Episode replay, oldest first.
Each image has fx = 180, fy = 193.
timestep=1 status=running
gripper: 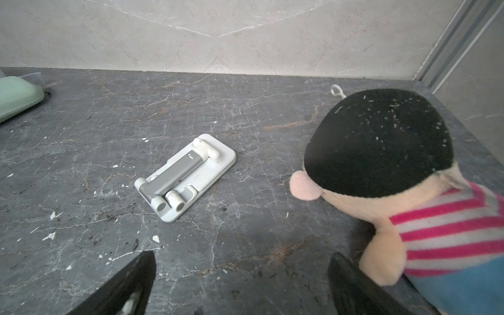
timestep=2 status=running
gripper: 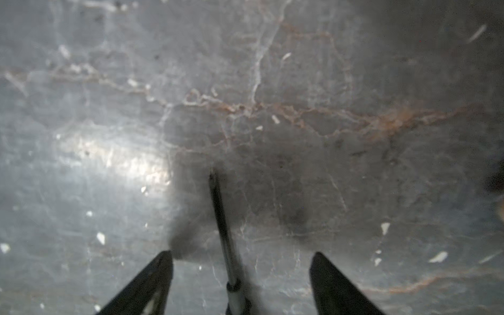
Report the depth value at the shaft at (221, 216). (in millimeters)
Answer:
88 millimeters.
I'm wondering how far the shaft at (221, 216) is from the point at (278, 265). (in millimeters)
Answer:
48 millimeters.
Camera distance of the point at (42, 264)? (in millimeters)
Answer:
91 millimeters.
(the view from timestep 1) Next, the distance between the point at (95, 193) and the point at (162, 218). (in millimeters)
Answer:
102 millimeters.
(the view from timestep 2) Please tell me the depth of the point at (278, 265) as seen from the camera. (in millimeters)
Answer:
106 millimeters.
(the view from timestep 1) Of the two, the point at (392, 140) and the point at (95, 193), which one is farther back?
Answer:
The point at (95, 193).
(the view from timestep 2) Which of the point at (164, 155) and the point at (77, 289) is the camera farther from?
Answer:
The point at (77, 289).
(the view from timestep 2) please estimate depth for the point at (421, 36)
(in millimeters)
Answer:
69 millimeters.
